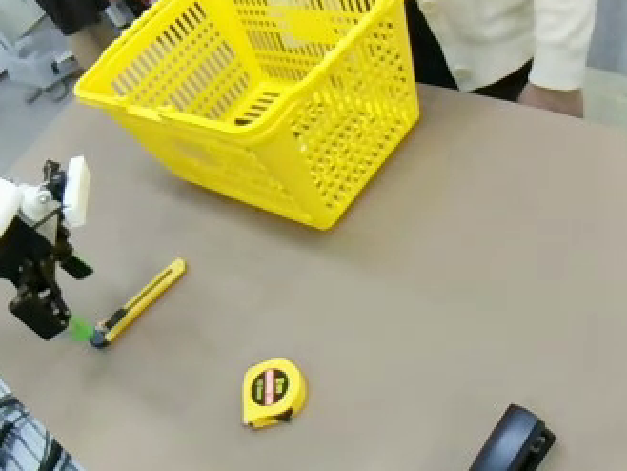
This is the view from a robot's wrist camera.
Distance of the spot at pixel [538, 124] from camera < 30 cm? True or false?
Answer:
false
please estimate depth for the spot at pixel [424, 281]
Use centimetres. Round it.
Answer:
65 cm
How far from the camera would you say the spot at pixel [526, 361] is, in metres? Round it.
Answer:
0.56 m
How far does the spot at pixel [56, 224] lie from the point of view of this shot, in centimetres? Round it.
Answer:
69 cm
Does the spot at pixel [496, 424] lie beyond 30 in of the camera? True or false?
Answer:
false
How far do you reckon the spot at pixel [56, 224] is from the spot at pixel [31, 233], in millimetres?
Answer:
58 mm
